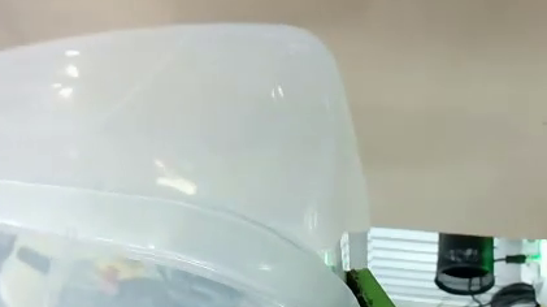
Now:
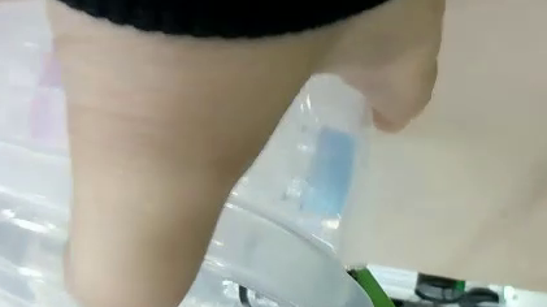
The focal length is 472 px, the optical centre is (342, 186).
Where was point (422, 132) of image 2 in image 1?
out of view
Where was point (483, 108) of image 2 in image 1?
out of view
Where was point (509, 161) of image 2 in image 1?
[516, 6]
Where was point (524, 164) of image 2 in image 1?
[535, 8]
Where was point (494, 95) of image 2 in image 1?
out of view
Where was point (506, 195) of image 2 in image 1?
[522, 68]
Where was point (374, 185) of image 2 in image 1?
[357, 79]
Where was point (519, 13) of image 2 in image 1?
out of view
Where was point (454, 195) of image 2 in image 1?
[457, 78]
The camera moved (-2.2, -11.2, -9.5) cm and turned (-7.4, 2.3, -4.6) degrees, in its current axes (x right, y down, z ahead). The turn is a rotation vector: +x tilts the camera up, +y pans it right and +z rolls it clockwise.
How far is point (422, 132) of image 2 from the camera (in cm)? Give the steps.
Match in image 1: out of view, so can't triangulate
Estimated depth ≈ 33.1 cm
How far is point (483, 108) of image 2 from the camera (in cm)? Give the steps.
Match in image 1: out of view, so can't triangulate
Estimated depth ≈ 29.8 cm
